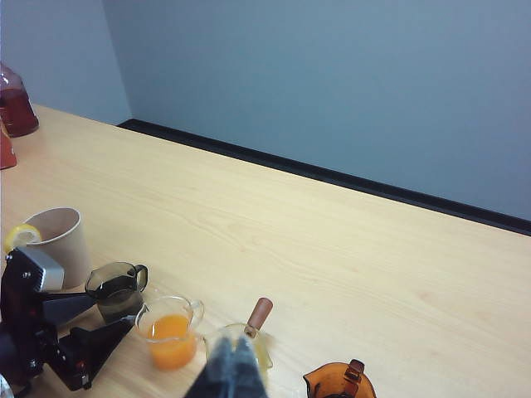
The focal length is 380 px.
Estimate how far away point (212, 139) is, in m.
2.29
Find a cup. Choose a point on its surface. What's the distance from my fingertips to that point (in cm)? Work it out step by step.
Where the fingertips would meet: pixel (235, 344), depth ≈ 9.6 cm
Cup: pixel (167, 321), depth ≈ 42.3 cm
Forward = object depth - fingertip depth = 42.3 - 9.6 = 32.7 cm
Right of the fingertips ≈ -10.6 cm
Down from the fingertips ≈ 10.1 cm
Distance = √(forward² + right² + down²) = √(32.7² + (-10.6)² + 10.1²) = 35.8 cm
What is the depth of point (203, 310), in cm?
48.3
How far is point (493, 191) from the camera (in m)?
1.63
